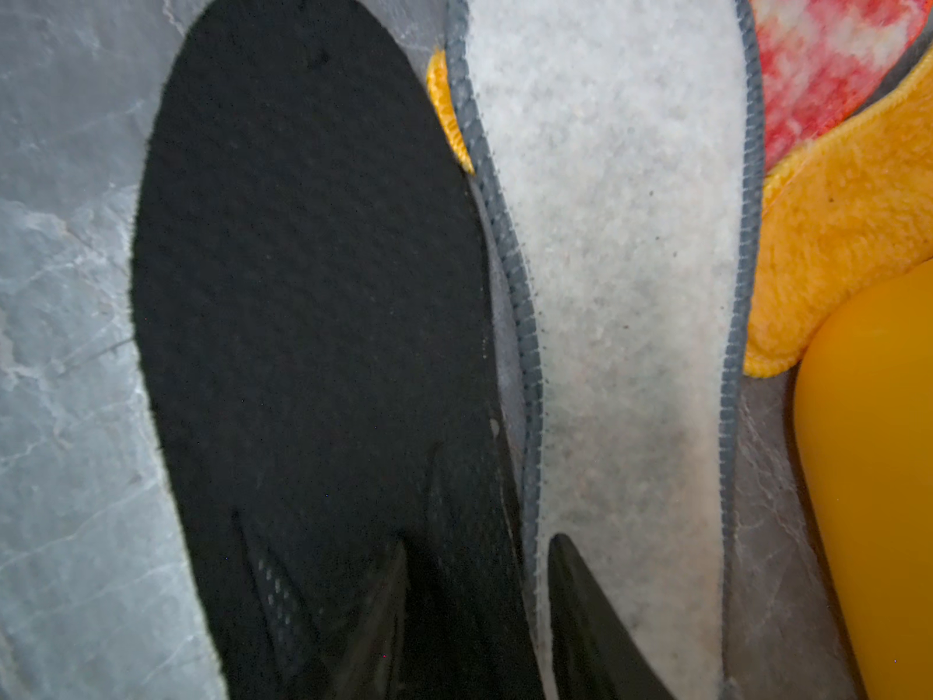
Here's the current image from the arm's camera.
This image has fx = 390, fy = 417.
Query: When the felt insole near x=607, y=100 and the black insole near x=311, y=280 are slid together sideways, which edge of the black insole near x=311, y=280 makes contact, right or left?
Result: right
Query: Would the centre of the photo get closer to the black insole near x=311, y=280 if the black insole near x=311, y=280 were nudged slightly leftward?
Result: no
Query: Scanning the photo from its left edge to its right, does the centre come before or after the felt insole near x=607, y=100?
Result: before
